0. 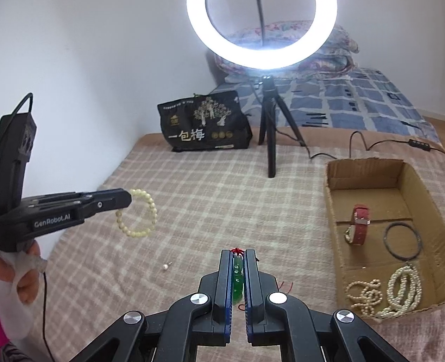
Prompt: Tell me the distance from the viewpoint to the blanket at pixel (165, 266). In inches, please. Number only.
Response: 12.7

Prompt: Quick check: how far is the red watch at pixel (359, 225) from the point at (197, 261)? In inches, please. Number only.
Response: 9.5

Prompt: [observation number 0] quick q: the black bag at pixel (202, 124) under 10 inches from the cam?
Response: no

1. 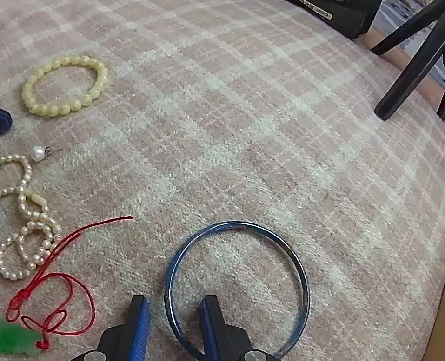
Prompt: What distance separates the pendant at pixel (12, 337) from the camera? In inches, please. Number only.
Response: 3.4

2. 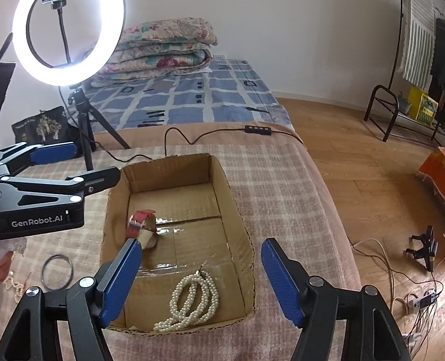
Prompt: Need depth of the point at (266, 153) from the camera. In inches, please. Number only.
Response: 17.4

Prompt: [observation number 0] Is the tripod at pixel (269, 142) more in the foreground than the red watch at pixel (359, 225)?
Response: no

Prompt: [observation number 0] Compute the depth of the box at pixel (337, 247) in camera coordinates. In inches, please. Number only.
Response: 8.7

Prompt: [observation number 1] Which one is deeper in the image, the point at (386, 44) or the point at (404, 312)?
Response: point at (386, 44)

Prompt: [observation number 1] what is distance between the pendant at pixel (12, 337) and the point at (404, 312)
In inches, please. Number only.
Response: 8.4

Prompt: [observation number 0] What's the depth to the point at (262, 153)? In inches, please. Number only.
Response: 19.9

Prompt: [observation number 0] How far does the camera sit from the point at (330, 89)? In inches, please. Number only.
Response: 32.3

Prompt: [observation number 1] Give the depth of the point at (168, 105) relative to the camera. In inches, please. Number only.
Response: 6.7

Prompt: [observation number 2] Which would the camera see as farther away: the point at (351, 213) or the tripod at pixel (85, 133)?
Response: point at (351, 213)

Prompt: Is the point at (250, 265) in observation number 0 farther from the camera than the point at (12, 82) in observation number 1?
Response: no

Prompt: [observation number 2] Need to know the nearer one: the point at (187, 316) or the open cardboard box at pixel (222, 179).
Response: point at (187, 316)

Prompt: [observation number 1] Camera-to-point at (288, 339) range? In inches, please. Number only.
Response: 4.6

